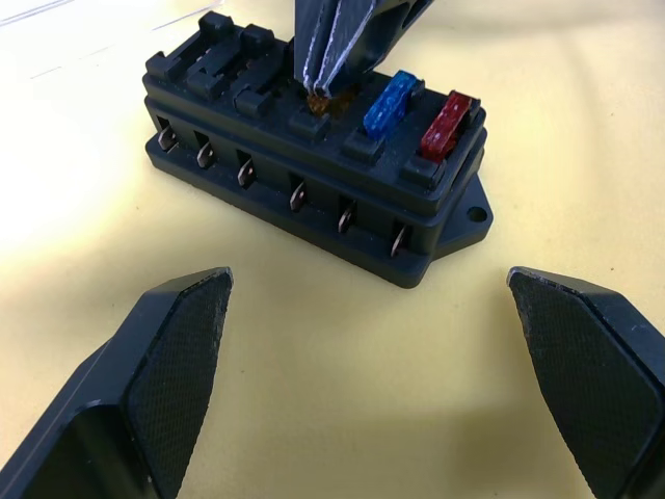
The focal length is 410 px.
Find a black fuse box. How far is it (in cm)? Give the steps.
Location: (241, 135)
Endpoints: (148, 95), (489, 210)
Size in the image = sqrt((489 - 148)**2 + (210 - 95)**2) = 360 px
Real size ~ 10.3 cm
Distance from the camera = focal length * real size / size in the image = 410 * 10.3 / 360 = 11.7 cm
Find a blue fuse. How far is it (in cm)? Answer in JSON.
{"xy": [387, 111], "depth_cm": 9.7}
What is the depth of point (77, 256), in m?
0.120
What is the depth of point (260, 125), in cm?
10.4
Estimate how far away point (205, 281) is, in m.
0.084
